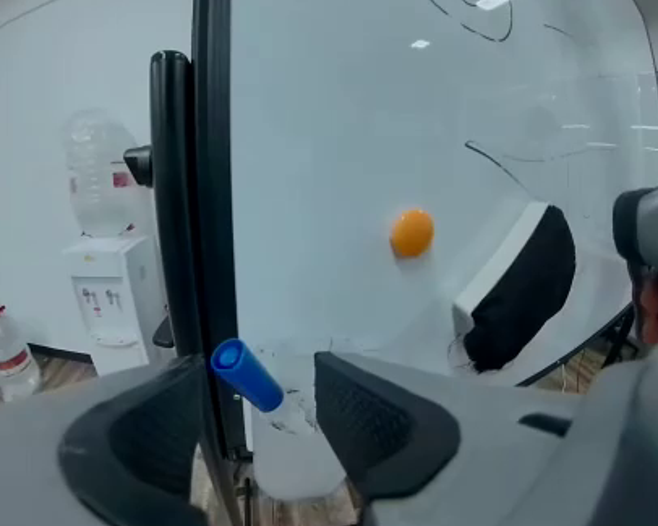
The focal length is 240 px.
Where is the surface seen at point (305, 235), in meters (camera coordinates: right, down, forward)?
(-0.013, -0.016, 0.140)

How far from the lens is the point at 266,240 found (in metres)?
0.134

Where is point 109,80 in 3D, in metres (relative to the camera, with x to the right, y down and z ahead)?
(-0.908, -0.808, 0.605)

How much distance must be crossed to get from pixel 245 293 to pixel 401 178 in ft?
0.384

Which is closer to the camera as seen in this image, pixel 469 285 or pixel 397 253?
pixel 397 253

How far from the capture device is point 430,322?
194 millimetres

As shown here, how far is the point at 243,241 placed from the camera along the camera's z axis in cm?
13.0

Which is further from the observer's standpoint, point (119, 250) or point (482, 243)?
point (119, 250)

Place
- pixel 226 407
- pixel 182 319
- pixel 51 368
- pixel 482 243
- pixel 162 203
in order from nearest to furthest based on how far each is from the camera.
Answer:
pixel 162 203
pixel 182 319
pixel 226 407
pixel 482 243
pixel 51 368

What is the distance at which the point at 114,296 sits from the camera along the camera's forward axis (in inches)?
27.28

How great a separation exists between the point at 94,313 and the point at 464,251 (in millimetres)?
1161

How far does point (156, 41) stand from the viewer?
0.622 m

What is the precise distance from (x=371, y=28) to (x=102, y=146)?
977 millimetres

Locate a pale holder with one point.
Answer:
(295,455)

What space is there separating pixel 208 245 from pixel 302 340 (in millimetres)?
90

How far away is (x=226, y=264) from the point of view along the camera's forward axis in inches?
5.12

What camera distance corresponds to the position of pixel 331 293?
0.158 metres

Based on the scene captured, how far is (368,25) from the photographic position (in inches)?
4.25
